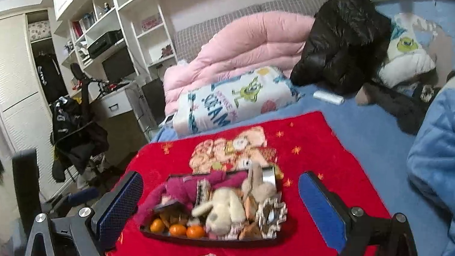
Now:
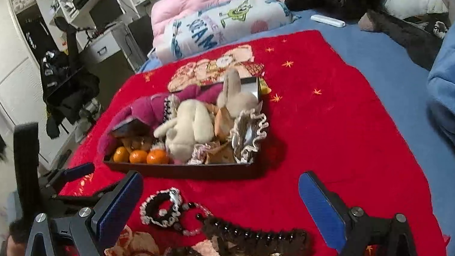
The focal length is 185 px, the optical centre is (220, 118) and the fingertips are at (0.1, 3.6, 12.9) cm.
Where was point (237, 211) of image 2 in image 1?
out of view
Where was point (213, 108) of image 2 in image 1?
[239, 192]
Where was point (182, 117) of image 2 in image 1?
[219, 204]
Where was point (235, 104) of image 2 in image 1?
[260, 193]
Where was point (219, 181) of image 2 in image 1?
[249, 249]
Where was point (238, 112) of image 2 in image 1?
[262, 199]
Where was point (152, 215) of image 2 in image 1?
out of view
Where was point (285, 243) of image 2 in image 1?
out of view
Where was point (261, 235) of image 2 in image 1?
out of view
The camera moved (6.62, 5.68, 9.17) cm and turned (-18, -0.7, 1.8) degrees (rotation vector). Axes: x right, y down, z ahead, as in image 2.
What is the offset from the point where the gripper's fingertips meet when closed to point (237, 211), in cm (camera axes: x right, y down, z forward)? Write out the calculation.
Match in image 1: out of view, so can't triangulate
Depth ~ 20.8 cm
Right of the camera ~ 2.1 cm
Down from the camera ~ 11.6 cm
Offset = (right, down, depth) - fingertips = (2.1, 11.6, 20.8) - (0.1, 3.6, 12.9) = (2.0, 8.0, 7.9) cm
Between the fingers? no
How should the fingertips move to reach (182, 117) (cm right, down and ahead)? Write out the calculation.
Match in image 1: (219, 204)
Lens distortion: small
With the camera's turn undone = (219, 204) rotated by (18, 0.7, -1.8) degrees = (223, 140)
Shift in x = 223 - 182 = 41 px
Pixels from centre = 223 - 220 = 3 px
Depth = (focal length * move right - pixels from centre * move ahead) / shift = (185 * 6.62 - 3 * 9.17) / 41 = (1224.7 - 27.51) / 41 = 1197.19 / 41 = 29.2 cm
Right of the camera ~ -6.1 cm
Down from the camera ~ -0.1 cm
Offset = (right, down, depth) - fingertips = (-6.1, -0.1, 29.2) - (0.1, 3.6, 12.9) = (-6.2, -3.7, 16.3) cm
Between the fingers? no
